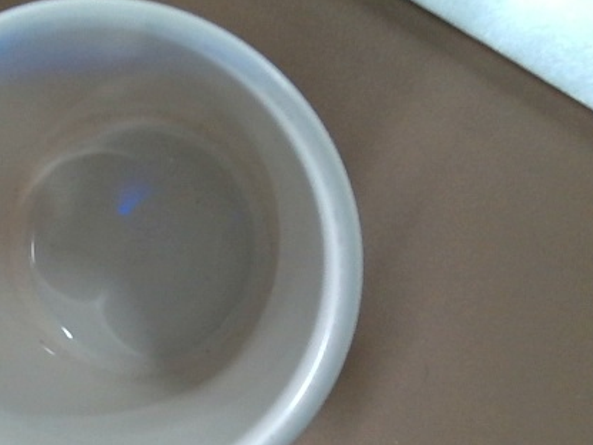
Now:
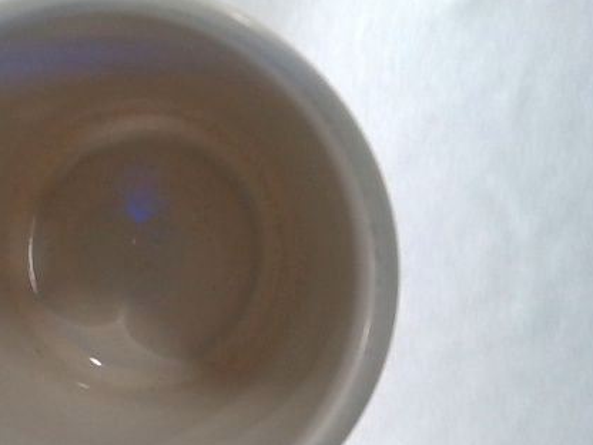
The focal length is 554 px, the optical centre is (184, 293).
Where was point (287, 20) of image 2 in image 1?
out of view
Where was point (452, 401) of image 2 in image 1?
out of view
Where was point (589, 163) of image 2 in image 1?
out of view
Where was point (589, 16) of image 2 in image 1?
out of view
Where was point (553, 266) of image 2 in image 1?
out of view
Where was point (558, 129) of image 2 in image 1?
out of view
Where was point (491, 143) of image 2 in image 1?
out of view
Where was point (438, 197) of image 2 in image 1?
out of view
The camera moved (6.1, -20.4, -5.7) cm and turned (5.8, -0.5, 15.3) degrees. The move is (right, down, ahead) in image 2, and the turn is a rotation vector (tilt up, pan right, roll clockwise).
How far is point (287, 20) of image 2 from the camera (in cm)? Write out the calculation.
Same point in image 1: out of view, so can't triangulate
Depth ≈ 23.2 cm
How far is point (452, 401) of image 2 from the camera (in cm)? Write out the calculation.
Same point in image 1: out of view, so can't triangulate
Depth ≈ 23.8 cm
